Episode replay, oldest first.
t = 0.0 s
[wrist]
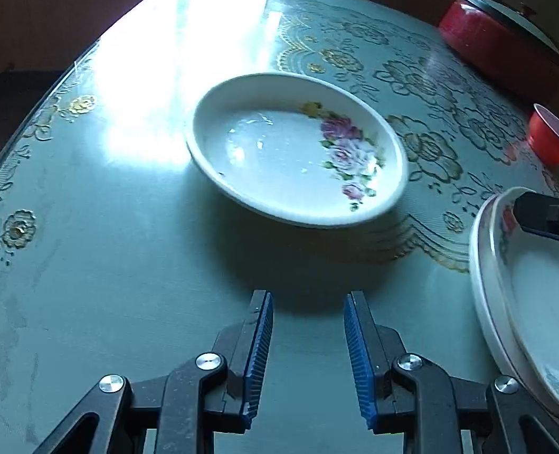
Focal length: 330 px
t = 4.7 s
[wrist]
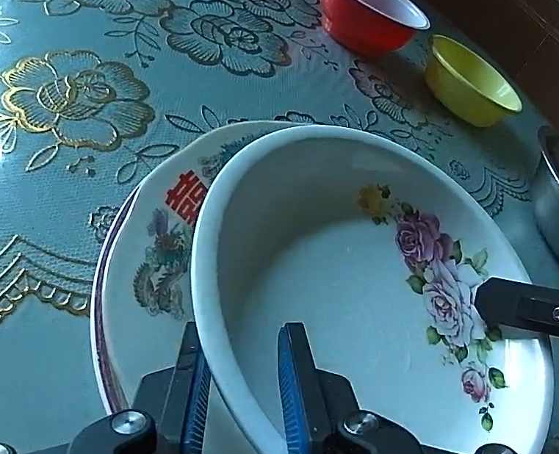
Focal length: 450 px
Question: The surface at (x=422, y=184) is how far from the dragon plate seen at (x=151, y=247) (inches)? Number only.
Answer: 4.7

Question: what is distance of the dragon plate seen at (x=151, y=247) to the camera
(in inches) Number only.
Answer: 5.4

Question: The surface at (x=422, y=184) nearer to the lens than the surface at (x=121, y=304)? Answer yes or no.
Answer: no

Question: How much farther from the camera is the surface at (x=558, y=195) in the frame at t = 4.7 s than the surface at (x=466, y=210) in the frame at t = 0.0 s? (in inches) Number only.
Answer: 2.4

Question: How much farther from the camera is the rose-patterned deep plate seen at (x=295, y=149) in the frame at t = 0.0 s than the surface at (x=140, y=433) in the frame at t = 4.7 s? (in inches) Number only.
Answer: 6.2

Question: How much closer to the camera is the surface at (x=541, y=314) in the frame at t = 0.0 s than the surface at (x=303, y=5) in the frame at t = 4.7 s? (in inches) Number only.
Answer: 10.1

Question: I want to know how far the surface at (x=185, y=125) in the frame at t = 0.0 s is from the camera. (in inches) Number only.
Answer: 7.4

